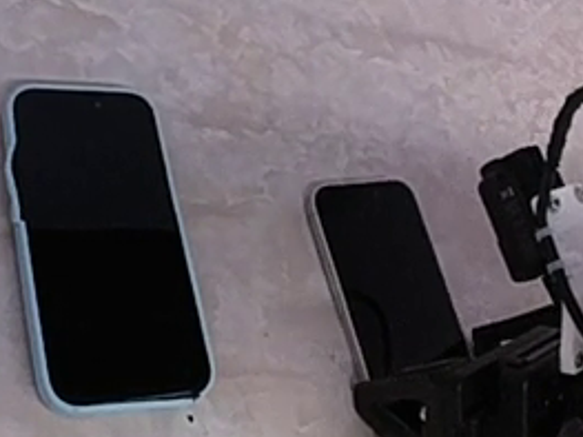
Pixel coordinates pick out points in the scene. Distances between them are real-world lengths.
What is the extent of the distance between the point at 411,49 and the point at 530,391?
0.289m

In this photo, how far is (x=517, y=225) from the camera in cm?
31.6

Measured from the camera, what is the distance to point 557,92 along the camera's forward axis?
23.58 inches

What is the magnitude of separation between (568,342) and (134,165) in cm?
20.3

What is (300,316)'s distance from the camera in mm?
379

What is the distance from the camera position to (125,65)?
0.387 metres

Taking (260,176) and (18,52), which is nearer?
(18,52)

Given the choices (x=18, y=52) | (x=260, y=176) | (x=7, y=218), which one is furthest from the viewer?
(x=260, y=176)

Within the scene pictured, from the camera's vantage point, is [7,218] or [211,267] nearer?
[7,218]

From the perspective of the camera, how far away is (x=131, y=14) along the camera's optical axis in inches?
15.89

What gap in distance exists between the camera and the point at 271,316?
370 mm

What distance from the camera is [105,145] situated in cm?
34.7

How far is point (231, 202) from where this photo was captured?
0.385m

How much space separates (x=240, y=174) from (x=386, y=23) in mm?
188

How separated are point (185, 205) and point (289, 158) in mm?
73

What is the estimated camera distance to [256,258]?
14.95 inches

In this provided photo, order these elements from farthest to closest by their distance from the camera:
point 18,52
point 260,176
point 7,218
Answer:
point 260,176, point 18,52, point 7,218

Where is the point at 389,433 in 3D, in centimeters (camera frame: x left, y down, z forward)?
(-4.5, 9.9, 35.0)

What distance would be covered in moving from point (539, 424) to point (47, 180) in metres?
0.227

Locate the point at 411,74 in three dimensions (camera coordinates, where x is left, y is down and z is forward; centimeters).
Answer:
(-7.9, -9.3, 50.6)

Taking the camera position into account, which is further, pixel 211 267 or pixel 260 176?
pixel 260 176

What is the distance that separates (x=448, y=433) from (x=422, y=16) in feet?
1.089

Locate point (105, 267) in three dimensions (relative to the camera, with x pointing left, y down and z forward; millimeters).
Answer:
(77, 21, 322)
